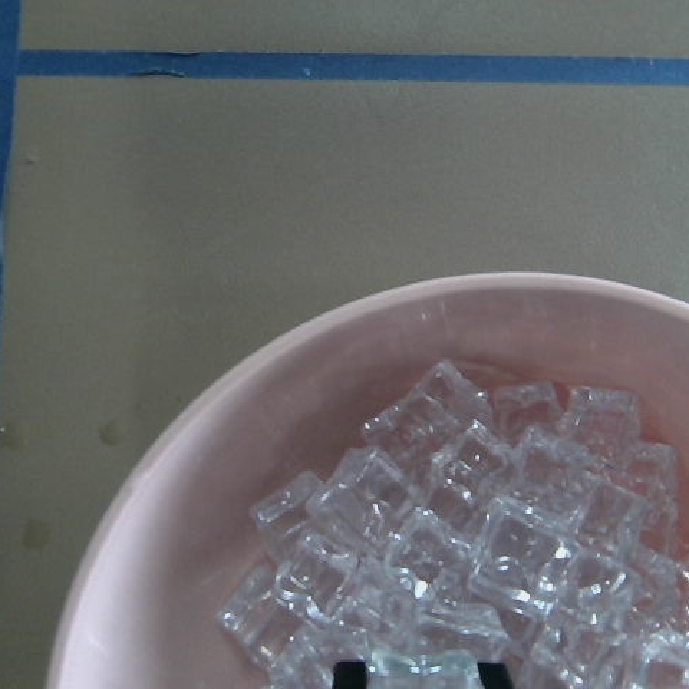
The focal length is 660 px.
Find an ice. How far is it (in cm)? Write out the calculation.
Pixel: (527, 405)
Edge pixels: (493, 420), (556, 398)
Size in pixels = √((556 − 493)² + (420 − 398)²) = 67 px
Actual size ≈ 2.0 cm
Distance = focal length × actual size ÷ size in pixels = 660 × 2.0 ÷ 67 = 19.7 cm
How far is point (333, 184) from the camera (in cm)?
24.7
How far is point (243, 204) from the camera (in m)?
0.247
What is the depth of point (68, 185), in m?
0.248
